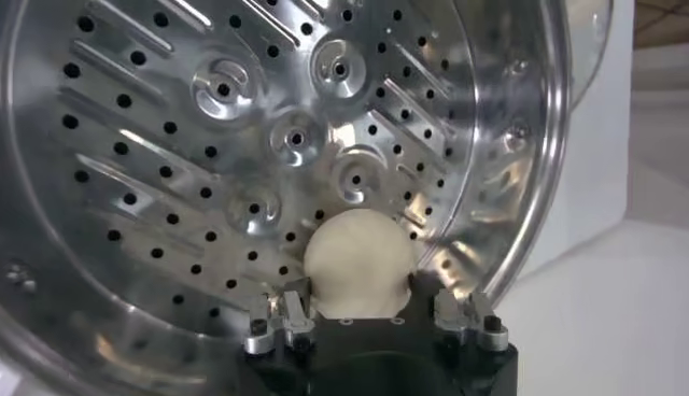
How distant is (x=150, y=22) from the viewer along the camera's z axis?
0.582ft

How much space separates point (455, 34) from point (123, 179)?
0.226 m

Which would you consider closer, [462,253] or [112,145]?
[112,145]

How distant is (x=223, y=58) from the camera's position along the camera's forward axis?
7.72 inches

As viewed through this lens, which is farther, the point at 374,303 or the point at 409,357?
the point at 374,303

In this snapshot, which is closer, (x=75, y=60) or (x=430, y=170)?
(x=75, y=60)

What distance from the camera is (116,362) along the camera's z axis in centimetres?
18.0

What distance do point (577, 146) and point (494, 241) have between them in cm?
40.2

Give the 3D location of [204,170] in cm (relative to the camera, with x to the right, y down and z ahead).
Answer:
(-8.5, -2.0, 21.0)

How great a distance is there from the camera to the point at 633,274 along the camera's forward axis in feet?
1.762

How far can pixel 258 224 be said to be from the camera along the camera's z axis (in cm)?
23.1

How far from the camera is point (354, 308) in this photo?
0.234 metres

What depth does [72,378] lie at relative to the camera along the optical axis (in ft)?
0.514

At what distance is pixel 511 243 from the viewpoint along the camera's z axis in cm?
24.3

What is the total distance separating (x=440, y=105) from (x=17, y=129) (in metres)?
0.245

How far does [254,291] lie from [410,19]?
0.214 m

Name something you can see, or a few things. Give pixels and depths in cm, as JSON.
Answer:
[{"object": "perforated tray", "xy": [216, 140], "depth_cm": 20.8}]

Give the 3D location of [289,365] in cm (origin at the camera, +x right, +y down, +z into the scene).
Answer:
(-2.3, 6.3, 13.9)
